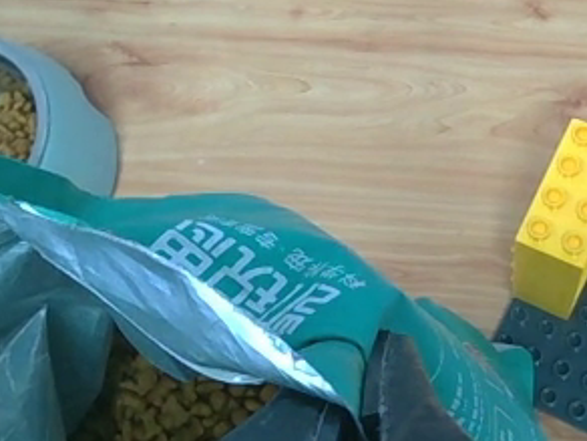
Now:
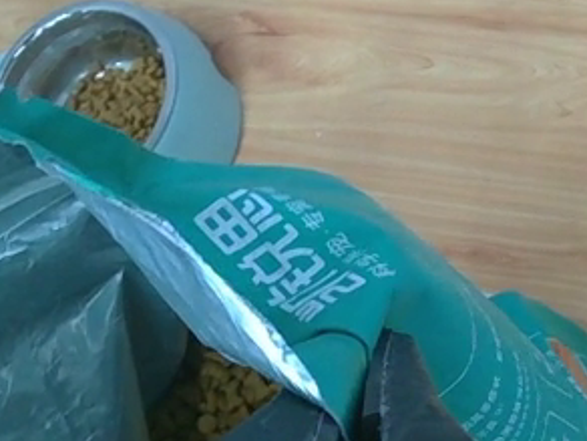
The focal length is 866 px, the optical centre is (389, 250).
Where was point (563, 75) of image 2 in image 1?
[439, 92]
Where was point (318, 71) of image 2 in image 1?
[195, 99]
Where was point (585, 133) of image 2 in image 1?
[464, 147]
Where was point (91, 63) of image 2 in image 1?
out of view
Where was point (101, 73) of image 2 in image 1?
out of view
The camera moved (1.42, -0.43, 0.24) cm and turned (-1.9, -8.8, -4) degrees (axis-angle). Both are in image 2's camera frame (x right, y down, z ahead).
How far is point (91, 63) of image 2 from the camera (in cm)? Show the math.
In image 1: out of view, so can't triangulate
Estimated depth ≈ 56.0 cm
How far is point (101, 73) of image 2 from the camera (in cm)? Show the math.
In image 1: out of view, so can't triangulate
Estimated depth ≈ 56.2 cm
